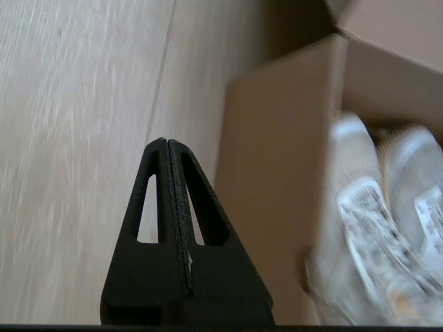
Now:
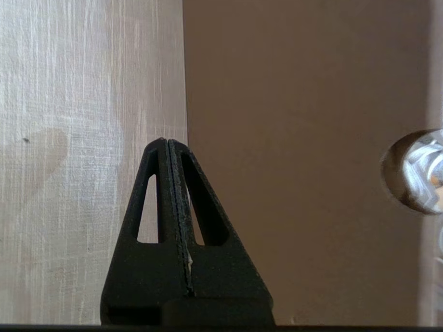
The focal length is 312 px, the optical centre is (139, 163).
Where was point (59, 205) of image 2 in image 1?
hidden
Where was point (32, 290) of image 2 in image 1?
hidden
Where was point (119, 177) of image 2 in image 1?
hidden
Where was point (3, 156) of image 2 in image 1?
[148, 234]
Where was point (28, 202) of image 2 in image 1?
hidden
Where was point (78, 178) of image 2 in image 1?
hidden
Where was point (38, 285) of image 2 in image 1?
hidden
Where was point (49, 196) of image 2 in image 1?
hidden
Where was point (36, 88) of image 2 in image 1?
hidden
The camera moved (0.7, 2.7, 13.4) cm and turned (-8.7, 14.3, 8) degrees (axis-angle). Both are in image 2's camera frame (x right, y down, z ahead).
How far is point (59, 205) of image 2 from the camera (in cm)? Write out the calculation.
Same point in image 1: hidden, so can't triangulate
Depth ≈ 16.1 cm
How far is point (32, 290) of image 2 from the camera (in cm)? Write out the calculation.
Same point in image 1: hidden, so can't triangulate
Depth ≈ 15.6 cm
